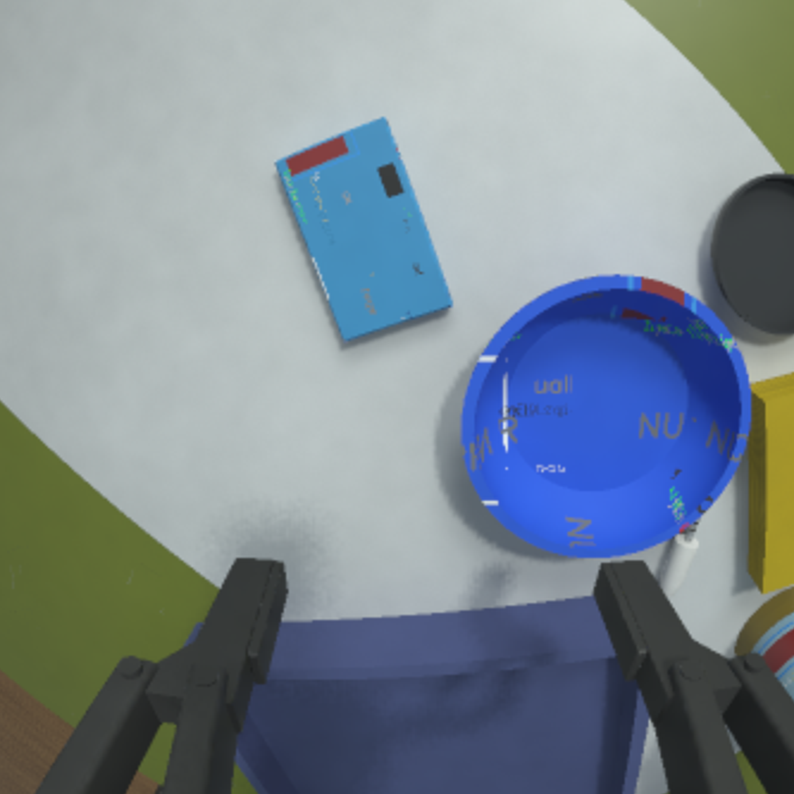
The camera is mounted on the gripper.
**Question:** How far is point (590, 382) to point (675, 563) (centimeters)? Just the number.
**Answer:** 8

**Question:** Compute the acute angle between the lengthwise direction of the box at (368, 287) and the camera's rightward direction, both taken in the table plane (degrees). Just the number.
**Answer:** 70

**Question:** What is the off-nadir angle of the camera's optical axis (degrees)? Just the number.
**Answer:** 21

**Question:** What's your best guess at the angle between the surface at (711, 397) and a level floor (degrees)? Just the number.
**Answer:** 55

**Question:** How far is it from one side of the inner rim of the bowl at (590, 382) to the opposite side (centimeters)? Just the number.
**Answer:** 9

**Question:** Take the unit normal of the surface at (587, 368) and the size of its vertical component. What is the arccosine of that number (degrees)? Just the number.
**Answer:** 0

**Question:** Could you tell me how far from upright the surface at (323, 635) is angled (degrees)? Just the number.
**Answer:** 0

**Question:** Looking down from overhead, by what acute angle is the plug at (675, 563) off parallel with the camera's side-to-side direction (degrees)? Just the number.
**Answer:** 85

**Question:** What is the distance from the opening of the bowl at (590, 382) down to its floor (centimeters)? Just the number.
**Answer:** 2

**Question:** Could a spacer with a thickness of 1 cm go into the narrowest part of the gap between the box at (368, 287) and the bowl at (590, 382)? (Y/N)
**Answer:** Y

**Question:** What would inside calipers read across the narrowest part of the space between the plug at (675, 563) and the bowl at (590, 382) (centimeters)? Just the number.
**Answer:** 2

